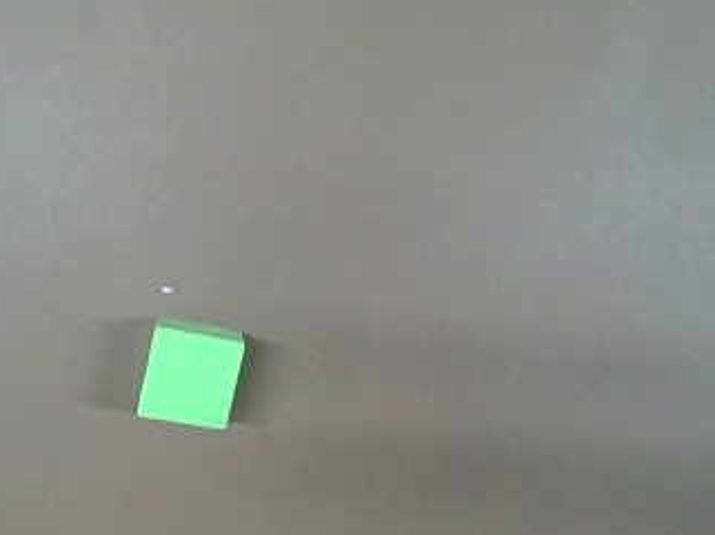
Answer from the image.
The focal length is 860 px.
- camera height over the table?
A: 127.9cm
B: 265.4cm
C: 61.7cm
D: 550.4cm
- C
